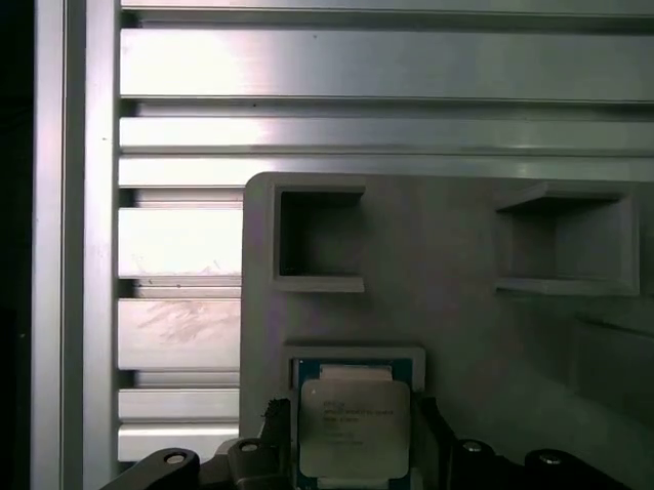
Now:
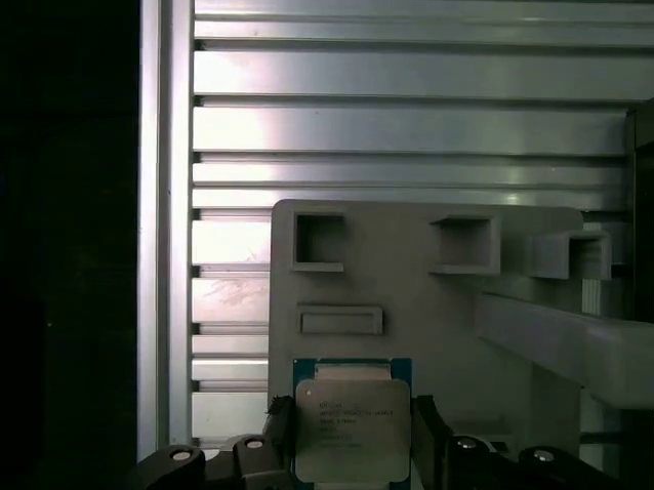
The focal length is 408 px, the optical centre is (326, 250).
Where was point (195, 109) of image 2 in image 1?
[123, 31]
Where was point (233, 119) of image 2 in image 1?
[183, 47]
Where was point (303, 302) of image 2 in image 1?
[295, 338]
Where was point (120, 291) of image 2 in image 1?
hidden
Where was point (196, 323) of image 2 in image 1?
[125, 370]
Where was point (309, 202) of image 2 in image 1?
[302, 175]
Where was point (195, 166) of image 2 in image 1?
[123, 122]
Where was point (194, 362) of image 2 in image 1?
[121, 432]
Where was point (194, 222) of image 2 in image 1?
[121, 211]
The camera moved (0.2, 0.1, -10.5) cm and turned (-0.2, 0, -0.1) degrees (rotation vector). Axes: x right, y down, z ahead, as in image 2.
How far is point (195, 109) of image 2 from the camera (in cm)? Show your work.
Same point in image 1: (123, 31)
Lens distortion: small
Without the rotation = (123, 31) rotated by (0.2, 0, 0.1) degrees = (123, 29)
Shift in y = 29 - 109 = -80 px
Pixels from centre = 29 - 250 = -221 px
Depth = (focal length · move down - pixels from centre · move ahead) / shift = (408 · 0.1 - (-221) · (-10.5)) / (-80) = (40.8 - 2320.5) / (-80) = -2279.7 / (-80) = 28.5 cm
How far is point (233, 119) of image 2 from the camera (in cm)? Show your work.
Same point in image 1: (183, 47)
Lens distortion: small
Without the rotation = (183, 47) rotated by (0.2, 0, 0.1) degrees = (183, 45)
Shift in y = 45 - 119 = -74 px
Pixels from centre = 45 - 250 = -205 px
Depth = (focal length · move down - pixels from centre · move ahead) / shift = (408 · 0.1 - (-205) · (-10.5)) / (-74) = (40.8 - 2152.5) / (-74) = -2111.7 / (-74) = 28.5 cm
